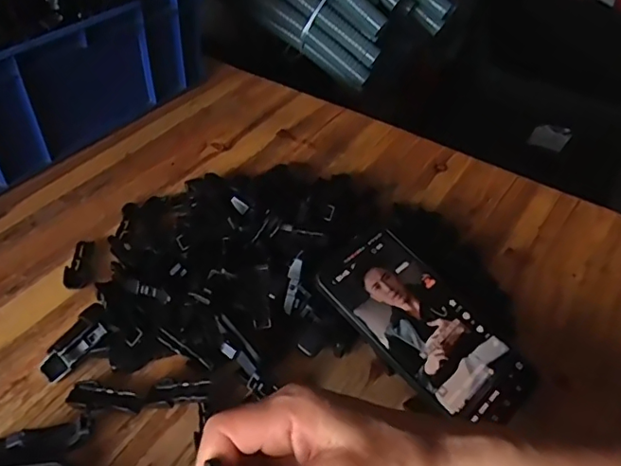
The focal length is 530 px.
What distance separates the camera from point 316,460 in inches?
9.11

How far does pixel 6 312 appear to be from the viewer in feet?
1.367

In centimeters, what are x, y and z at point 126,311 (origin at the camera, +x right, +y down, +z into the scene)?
(-13.9, 5.9, 40.2)

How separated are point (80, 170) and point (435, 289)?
0.376 meters

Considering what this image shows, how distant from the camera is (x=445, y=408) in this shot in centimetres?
35.5

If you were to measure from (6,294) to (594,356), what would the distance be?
47.0 centimetres

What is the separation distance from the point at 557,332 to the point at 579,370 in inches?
1.40

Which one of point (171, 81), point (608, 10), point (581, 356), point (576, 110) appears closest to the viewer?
point (581, 356)

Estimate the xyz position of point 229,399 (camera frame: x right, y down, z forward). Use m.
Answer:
(-0.056, 0.116, 0.370)

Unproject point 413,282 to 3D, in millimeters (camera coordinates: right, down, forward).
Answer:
(78, 38, 404)

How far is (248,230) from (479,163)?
0.901 feet

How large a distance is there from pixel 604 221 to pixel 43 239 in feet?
1.740

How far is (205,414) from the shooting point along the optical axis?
36.3 centimetres

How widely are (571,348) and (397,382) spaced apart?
0.146 metres

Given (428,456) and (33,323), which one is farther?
(33,323)

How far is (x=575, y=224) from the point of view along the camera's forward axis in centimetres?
51.9

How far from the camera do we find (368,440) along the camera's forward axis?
0.778 ft

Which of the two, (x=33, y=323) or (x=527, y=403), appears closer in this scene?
(x=527, y=403)

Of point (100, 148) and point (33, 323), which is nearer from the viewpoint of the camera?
point (33, 323)

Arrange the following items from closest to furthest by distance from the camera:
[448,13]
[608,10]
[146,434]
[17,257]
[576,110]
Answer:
[146,434], [17,257], [448,13], [576,110], [608,10]

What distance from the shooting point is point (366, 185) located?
0.538m

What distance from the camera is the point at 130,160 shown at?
563 millimetres

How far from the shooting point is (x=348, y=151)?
1.903 ft
